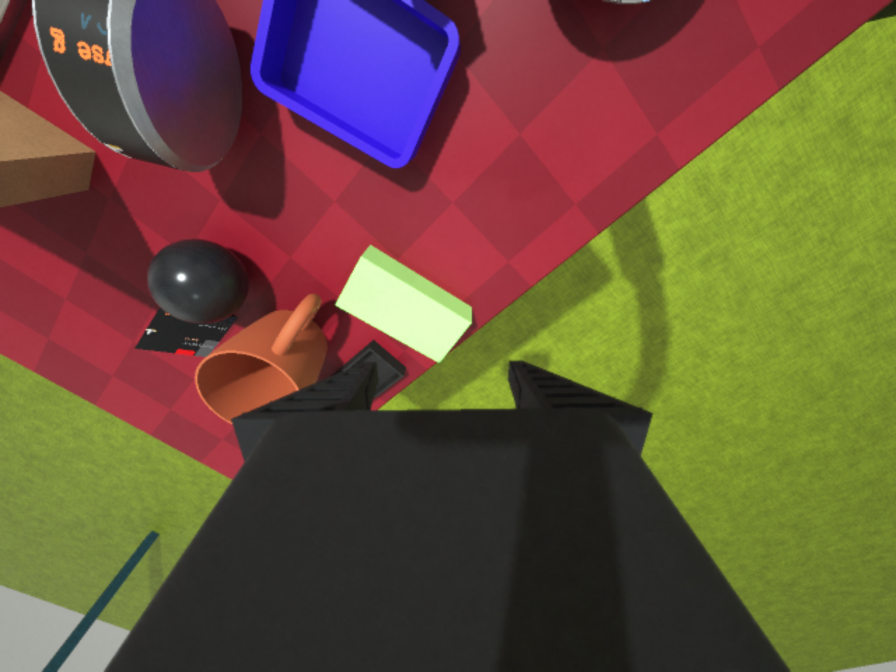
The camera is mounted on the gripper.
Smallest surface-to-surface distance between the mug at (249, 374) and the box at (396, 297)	0.9 cm
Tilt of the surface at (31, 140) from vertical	0 degrees
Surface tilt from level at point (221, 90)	90 degrees
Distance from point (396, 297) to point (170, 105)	14.4 cm
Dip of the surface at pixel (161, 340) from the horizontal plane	37 degrees
